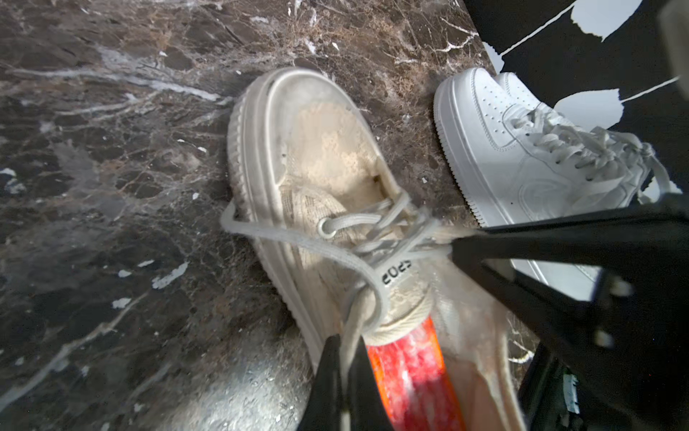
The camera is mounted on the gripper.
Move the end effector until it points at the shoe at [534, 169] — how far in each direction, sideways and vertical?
200 millimeters to the right, then 10 millimeters up
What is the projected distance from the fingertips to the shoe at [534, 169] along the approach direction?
~174 millimeters
